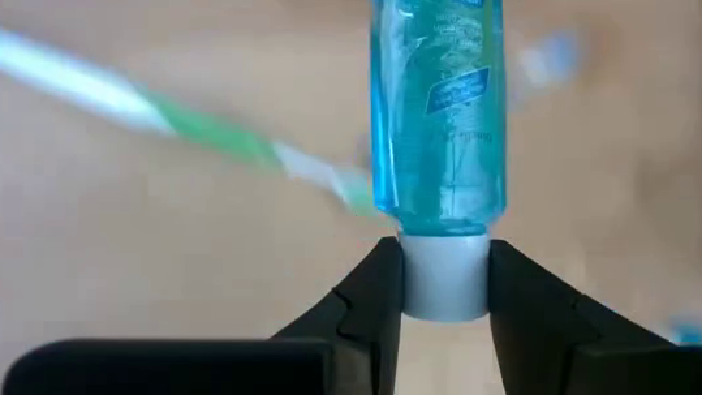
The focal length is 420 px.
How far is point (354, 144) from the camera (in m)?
0.229
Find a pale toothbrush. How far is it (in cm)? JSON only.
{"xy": [99, 90], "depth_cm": 15.8}
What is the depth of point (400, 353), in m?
0.259
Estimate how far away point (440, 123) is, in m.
0.096
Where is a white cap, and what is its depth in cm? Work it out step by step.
Location: (446, 260)
Endpoints: (444, 237), (444, 321)
Size in pixels = 321 - 237 = 84 px
Actual size ≈ 1.9 cm
Depth = focal length · actual size / size in pixels = 420 · 1.9 / 84 = 9.5 cm
